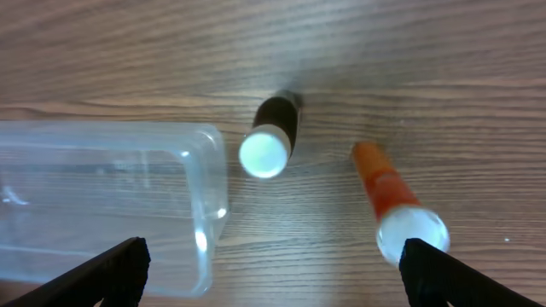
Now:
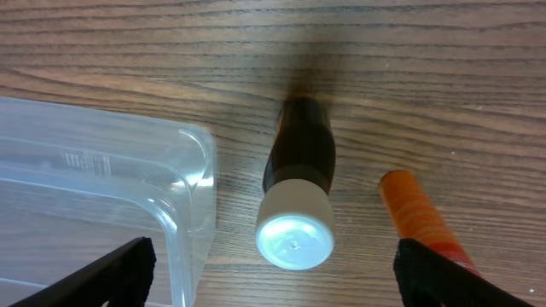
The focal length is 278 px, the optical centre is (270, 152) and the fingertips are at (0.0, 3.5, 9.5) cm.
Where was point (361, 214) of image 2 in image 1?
[343, 183]
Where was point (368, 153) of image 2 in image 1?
[337, 130]
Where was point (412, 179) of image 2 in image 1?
[373, 145]
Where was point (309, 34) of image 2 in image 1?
[278, 48]
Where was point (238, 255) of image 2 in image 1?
[250, 234]
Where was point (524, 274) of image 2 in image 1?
[493, 223]
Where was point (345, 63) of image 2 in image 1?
[306, 64]
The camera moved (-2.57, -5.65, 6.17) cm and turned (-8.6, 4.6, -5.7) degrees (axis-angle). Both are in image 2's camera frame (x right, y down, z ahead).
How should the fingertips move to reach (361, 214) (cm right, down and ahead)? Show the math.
Match in image 1: (343, 183)
Lens distortion: small
Corrected for the turn = (343, 183) rotated by (8.6, -4.6, 5.7) degrees = (318, 147)
Shift in y = 147 − 214 = -67 px
Pixels from centre = 147 − 152 = -5 px
Depth = (focal length × move down − pixels from centre × move ahead) ÷ shift = (278 × (-5.65) − (-5) × 6.17) ÷ (-67) = (-1570.7 − (-30.85)) ÷ (-67) = -1539.85 ÷ (-67) = 23.0 cm
Right of the camera = (x − centre x) × depth ÷ focal length = (361 − 270) × 23.0 ÷ 278 = 7.5 cm
Down from the camera = (y − centre y) × depth ÷ focal length = (214 − 152) × 23.0 ÷ 278 = 5.1 cm
Offset = (right, down, depth) − fingertips = (7.5, 5.1, 23.0) − (0.0, 3.5, 9.5) = (7.5, 1.6, 13.5) cm
Is that point where the fingertips would close? no
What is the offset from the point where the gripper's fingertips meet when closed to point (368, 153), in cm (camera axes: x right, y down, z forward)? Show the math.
Match in image 1: (337, 130)
Lens distortion: small
Corrected for the turn = (337, 130) rotated by (8.6, -4.6, 5.7) degrees = (319, 94)
Shift in y = 94 − 153 = -59 px
Pixels from centre = 94 − 152 = -58 px
Depth = (focal length × move down − pixels from centre × move ahead) ÷ shift = (278 × (-5.65) − (-58) × 6.17) ÷ (-59) = (-1570.7 − (-357.86)) ÷ (-59) = -1212.84 ÷ (-59) = 20.6 cm
Right of the camera = (x − centre x) × depth ÷ focal length = (368 − 270) × 20.6 ÷ 278 = 7.3 cm
Down from the camera = (y − centre y) × depth ÷ focal length = (153 − 152) × 20.6 ÷ 278 = 0.1 cm
Offset = (right, down, depth) − fingertips = (7.3, 0.1, 20.6) − (0.0, 3.5, 9.5) = (7.3, -3.4, 11.1) cm
Is that point where the fingertips would close? no
